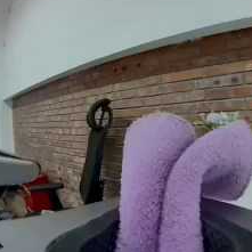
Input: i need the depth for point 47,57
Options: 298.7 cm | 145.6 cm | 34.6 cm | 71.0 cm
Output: 145.6 cm
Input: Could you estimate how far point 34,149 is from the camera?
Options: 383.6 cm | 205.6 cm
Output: 205.6 cm
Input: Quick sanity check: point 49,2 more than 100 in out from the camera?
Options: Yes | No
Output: No
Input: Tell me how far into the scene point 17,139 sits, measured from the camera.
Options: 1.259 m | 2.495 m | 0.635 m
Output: 2.495 m
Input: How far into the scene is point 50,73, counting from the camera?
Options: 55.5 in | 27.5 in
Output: 55.5 in
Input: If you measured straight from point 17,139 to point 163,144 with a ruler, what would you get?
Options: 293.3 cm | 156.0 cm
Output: 293.3 cm
